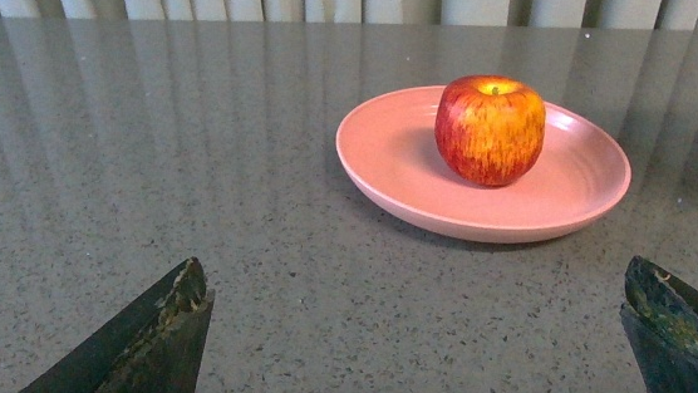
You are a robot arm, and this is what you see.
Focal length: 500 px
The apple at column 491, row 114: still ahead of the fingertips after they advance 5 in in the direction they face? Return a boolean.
True
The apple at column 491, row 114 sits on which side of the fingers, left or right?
right
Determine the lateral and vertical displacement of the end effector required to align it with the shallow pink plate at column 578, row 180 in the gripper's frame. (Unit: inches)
right: 5.4, then down: 4.4
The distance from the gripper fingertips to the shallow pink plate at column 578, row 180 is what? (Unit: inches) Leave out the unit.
10.8
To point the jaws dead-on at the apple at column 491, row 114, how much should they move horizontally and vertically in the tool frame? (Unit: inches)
right: 2.8, then down: 2.3
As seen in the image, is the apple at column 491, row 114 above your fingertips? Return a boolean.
True
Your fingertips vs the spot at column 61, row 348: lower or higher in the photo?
Higher
